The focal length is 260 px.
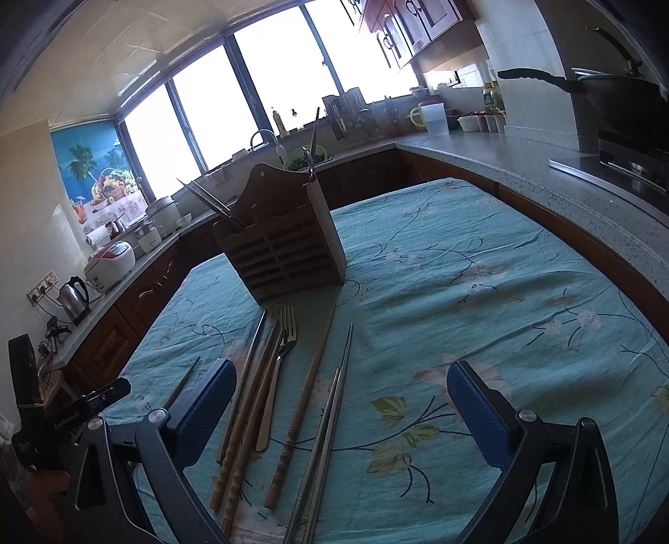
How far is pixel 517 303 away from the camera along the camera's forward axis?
20.5 cm

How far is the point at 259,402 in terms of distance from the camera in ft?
0.71

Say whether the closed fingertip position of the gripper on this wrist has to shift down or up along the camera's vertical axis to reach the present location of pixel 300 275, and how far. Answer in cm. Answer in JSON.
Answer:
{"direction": "up", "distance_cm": 5.2}

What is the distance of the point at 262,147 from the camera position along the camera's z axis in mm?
1632

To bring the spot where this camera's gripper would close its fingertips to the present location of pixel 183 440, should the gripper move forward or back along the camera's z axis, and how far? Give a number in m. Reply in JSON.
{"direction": "back", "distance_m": 0.070}

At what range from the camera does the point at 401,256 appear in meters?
0.35

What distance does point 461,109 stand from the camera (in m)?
1.19

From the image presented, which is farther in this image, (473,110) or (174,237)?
(174,237)

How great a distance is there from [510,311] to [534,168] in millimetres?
330

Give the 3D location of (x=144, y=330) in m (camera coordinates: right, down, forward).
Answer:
(-0.972, 0.216, 0.994)

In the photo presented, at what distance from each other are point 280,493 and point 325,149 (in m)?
1.79

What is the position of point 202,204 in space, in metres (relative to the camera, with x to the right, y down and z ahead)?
(-1.139, -0.687, 1.842)

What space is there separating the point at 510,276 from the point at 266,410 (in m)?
0.28

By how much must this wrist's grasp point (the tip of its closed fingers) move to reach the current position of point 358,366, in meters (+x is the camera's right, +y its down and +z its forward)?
(0.016, 0.035, 0.095)

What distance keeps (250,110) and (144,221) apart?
117.2 cm

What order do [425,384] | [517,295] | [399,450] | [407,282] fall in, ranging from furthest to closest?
[407,282] > [517,295] > [425,384] > [399,450]

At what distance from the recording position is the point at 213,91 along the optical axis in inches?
58.40

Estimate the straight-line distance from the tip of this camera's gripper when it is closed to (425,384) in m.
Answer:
0.09

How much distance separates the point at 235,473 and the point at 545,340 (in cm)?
28.0

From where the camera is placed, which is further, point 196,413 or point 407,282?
point 407,282

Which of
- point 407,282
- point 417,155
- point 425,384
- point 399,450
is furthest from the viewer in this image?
point 417,155

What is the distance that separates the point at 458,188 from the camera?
0.48 m

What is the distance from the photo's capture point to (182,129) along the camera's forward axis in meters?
1.62

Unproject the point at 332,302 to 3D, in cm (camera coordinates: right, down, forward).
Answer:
(-1.0, 2.0, 31.8)

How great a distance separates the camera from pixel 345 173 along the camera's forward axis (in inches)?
49.98

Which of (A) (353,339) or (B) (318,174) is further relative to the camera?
(B) (318,174)

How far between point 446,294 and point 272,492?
0.24m
